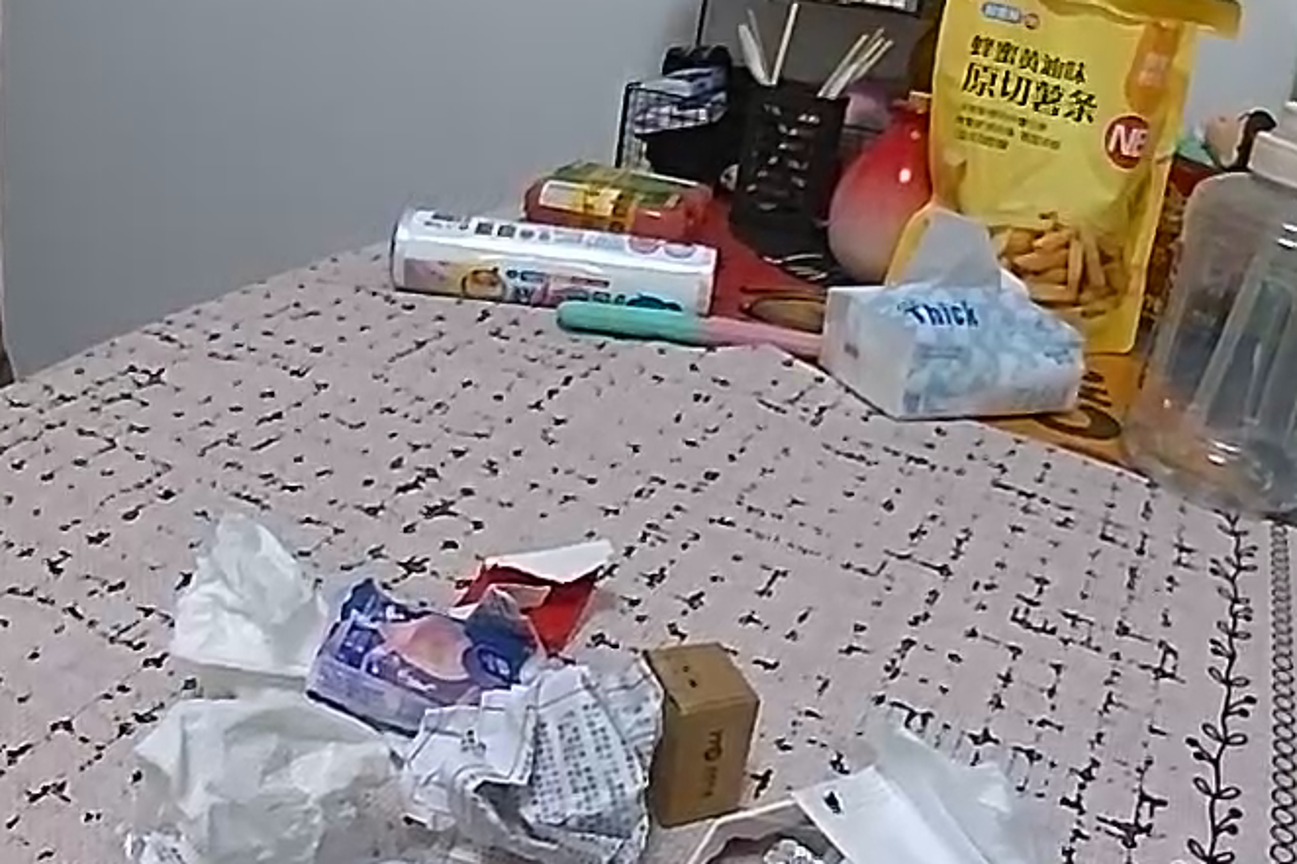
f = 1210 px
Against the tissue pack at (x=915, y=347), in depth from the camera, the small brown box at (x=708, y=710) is closer.
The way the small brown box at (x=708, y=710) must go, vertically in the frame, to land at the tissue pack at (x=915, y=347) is up.
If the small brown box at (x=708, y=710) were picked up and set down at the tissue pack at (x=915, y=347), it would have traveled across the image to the right.
